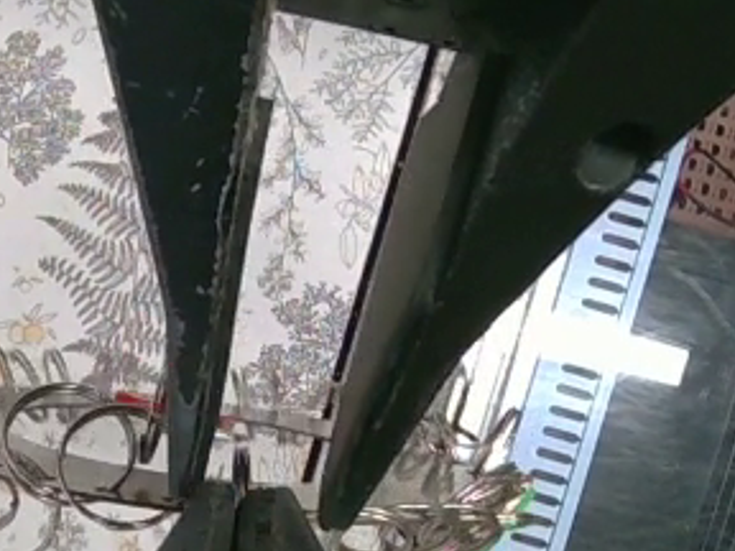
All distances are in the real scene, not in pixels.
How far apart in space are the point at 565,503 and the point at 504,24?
1.357 feet

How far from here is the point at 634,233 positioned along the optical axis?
50.9 centimetres

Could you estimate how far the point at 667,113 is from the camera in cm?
10.3

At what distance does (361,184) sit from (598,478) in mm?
187

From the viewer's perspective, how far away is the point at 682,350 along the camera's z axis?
50.7 centimetres

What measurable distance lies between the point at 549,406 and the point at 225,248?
1.313 feet

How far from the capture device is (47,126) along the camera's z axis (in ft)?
1.61

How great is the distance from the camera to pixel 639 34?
9.4cm

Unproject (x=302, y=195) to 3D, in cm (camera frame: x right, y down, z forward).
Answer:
(-3.3, -3.9, 49.9)

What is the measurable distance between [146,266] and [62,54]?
4.49 inches

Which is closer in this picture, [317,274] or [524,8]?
[524,8]

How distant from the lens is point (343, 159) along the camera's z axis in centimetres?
50.2

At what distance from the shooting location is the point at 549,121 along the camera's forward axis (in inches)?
4.14

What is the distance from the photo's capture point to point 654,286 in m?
0.51

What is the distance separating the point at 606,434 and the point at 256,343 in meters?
0.18

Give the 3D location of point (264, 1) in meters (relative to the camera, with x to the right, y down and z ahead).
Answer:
(-0.010, -0.026, 0.097)

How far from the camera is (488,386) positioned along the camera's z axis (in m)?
0.50

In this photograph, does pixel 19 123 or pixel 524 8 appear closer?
pixel 524 8

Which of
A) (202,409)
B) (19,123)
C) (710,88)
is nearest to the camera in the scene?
(710,88)

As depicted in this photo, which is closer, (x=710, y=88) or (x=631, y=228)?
(x=710, y=88)

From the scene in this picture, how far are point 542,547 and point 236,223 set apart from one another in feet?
1.36

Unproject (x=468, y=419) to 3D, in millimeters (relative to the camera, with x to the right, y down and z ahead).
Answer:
(49, 72, 497)

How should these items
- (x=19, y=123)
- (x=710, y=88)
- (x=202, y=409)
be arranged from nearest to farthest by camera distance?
1. (x=710, y=88)
2. (x=202, y=409)
3. (x=19, y=123)
